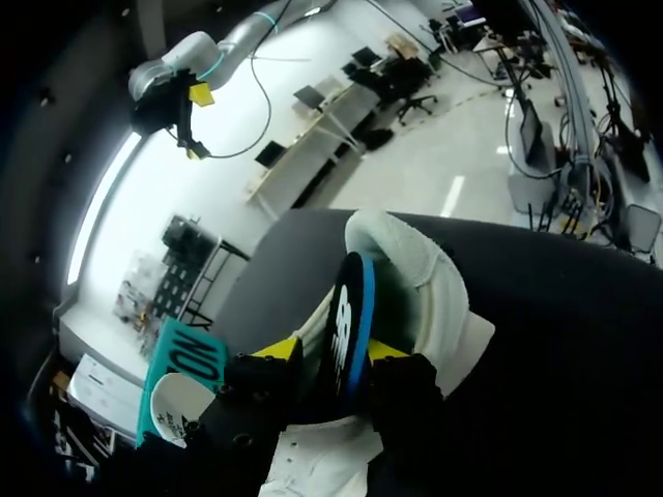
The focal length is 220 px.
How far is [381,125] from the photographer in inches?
109.91

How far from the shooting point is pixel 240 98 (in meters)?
2.26

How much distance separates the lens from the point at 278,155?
2.44m

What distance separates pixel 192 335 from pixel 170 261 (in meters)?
2.27

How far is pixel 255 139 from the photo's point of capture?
2507 millimetres

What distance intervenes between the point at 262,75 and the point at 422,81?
8.513ft

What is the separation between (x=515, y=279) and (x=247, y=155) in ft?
9.85

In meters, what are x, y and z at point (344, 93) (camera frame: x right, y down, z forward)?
(0.169, -2.214, 2.421)

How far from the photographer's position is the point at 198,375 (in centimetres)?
28.6

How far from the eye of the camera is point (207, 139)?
2212mm

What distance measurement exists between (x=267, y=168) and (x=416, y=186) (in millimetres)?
1795

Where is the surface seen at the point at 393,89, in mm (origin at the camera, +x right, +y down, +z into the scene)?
(811, -2193, 2221)

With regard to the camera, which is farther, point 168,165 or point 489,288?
point 168,165

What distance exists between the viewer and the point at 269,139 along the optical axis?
259.6 cm

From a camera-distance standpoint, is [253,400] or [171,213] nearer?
[253,400]

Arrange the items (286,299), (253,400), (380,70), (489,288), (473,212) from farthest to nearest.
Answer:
1. (380,70)
2. (473,212)
3. (286,299)
4. (489,288)
5. (253,400)

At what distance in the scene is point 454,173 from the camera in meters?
1.29

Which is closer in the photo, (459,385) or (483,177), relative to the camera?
(459,385)

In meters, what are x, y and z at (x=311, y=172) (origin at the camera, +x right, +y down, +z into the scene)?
(-0.304, -1.196, 3.030)

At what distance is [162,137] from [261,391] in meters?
3.26

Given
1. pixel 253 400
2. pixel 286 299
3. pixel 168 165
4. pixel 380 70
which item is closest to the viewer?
pixel 253 400

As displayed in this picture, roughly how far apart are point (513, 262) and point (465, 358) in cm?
8.4

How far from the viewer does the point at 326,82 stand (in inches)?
107.56
